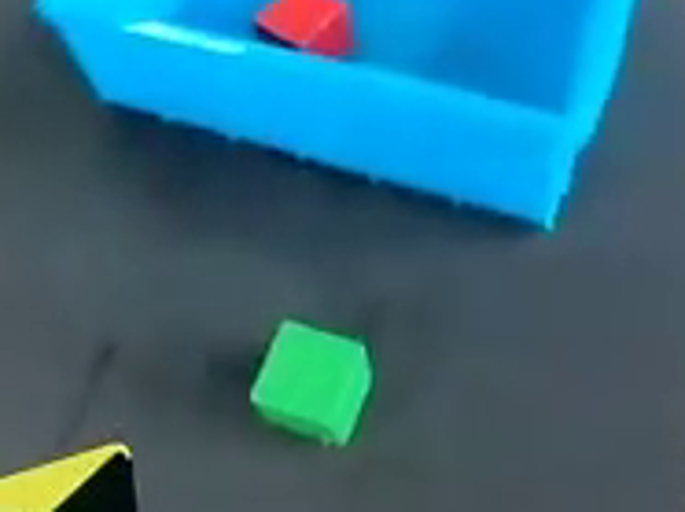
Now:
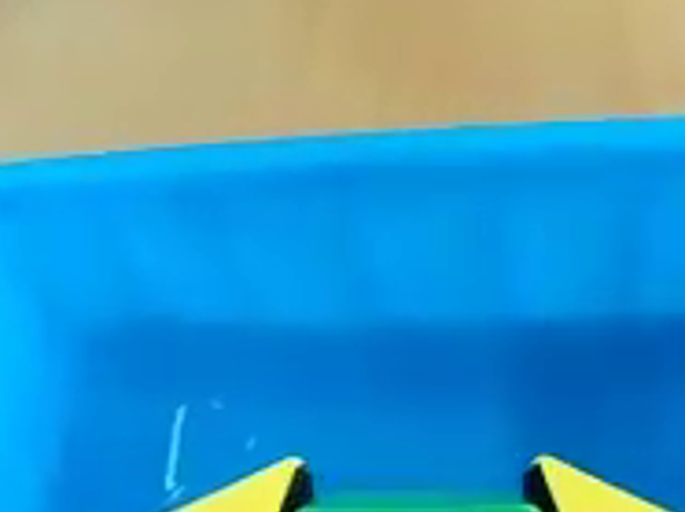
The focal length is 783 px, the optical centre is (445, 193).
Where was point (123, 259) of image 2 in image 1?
out of view
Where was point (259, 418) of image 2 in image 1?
out of view
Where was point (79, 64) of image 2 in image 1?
out of view
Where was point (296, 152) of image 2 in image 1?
out of view
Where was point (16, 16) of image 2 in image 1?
out of view
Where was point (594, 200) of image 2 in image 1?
out of view
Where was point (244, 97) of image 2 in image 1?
out of view
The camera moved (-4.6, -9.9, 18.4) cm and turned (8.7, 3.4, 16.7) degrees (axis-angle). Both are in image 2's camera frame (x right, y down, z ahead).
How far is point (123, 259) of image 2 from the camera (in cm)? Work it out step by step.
Same point in image 1: out of view, so can't triangulate
Depth ~ 19.8 cm
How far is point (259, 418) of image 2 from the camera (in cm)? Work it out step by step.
Same point in image 1: out of view, so can't triangulate
Depth ~ 20.5 cm
